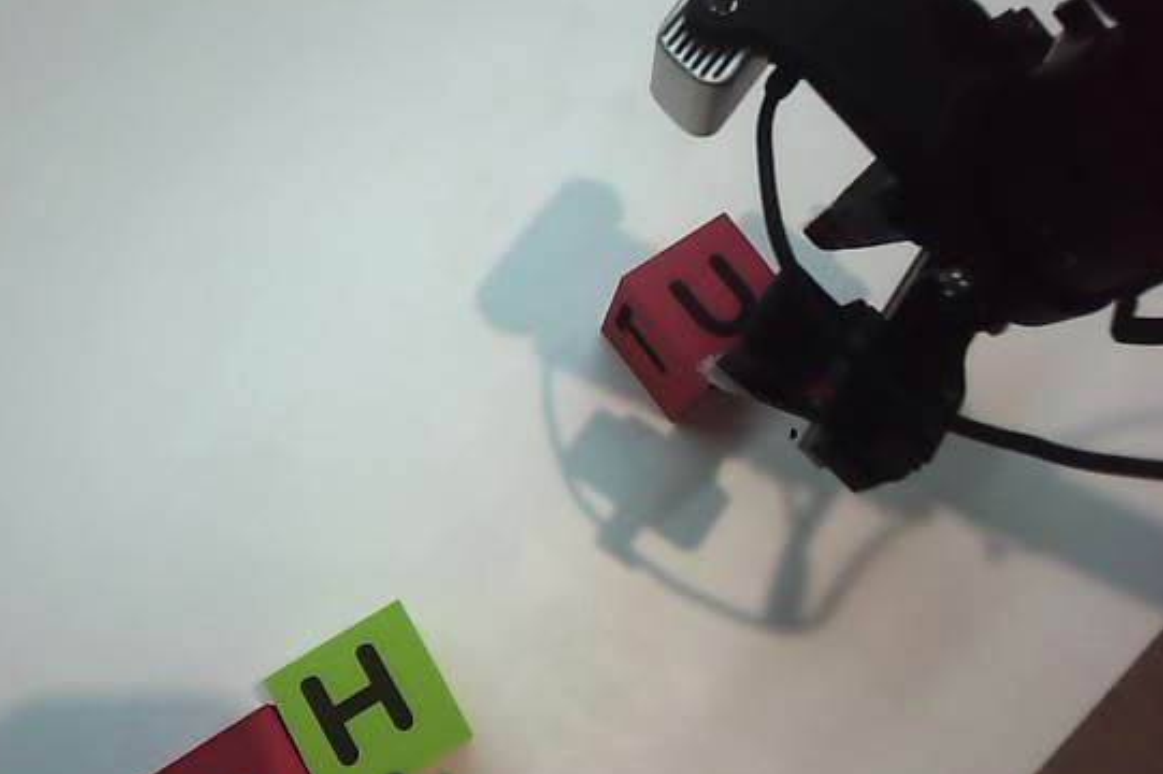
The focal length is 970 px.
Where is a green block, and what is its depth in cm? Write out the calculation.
Location: (370, 712)
Endpoints: (300, 751), (437, 670)
Span in the image = √((437 - 300)² + (751 - 670)²) = 159 px
Actual span ≈ 5.0 cm
Distance = focal length · actual span / span in the image = 970 · 5.0 / 159 = 30.5 cm
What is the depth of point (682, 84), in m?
0.263
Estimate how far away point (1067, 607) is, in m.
0.394
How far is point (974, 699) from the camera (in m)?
0.380
